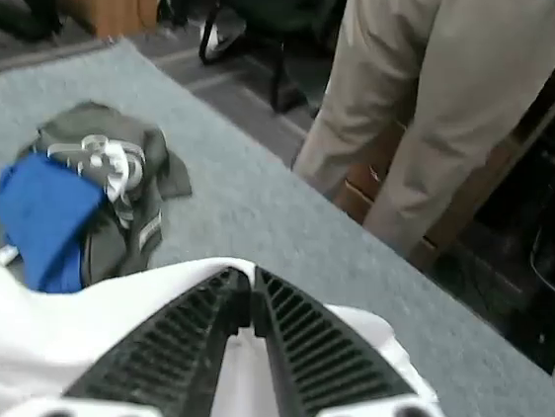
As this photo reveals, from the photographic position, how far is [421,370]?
446 millimetres

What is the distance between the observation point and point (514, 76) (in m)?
0.612

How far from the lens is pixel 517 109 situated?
662 mm

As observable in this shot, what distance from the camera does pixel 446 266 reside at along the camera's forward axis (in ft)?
4.662

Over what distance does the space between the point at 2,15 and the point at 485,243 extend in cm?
194.6

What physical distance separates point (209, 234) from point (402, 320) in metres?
0.229

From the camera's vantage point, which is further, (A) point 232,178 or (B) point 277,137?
(B) point 277,137

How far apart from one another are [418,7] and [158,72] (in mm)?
392

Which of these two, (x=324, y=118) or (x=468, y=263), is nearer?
(x=324, y=118)

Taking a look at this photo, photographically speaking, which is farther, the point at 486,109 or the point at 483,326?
the point at 486,109

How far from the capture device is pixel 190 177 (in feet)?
1.827

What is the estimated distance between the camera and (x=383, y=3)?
0.660 meters

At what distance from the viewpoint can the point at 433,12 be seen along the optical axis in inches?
24.52

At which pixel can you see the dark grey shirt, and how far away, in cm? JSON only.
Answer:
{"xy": [150, 179], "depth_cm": 47.3}

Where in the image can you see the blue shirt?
(41,209)

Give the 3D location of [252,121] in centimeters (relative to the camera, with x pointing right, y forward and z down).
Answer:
(-9.5, 169.1, -33.2)

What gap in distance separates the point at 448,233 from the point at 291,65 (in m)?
1.012

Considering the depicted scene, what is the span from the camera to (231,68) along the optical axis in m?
1.893

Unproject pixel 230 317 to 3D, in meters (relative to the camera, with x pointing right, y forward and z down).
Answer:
(-0.012, 0.120, 0.029)
